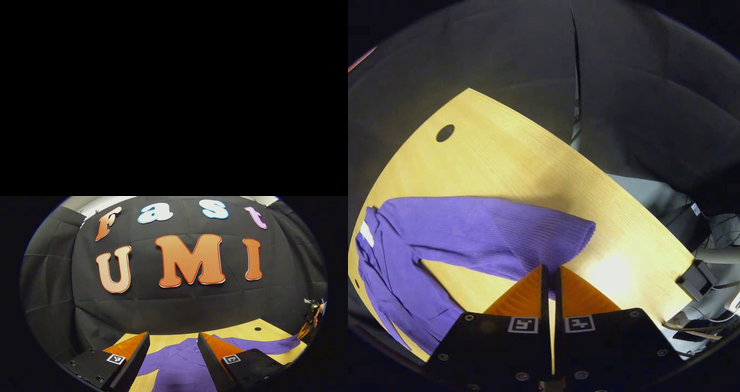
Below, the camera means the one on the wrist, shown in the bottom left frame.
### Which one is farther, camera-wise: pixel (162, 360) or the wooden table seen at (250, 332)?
the wooden table seen at (250, 332)

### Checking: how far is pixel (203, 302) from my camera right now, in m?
about 0.604 metres

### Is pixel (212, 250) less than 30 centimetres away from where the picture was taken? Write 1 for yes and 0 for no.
0

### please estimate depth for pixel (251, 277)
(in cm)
about 50.0 centimetres

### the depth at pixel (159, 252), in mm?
about 527 millimetres

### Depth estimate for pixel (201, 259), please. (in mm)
about 509 millimetres

